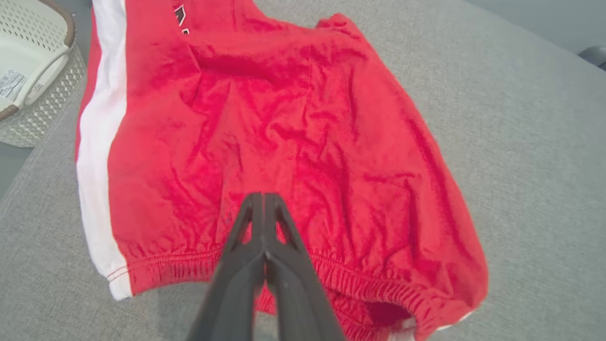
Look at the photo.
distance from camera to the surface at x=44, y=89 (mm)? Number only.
424
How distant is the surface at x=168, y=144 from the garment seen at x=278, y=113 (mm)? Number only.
75
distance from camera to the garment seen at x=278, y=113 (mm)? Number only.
217
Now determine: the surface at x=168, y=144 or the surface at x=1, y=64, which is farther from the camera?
surface at x=1, y=64
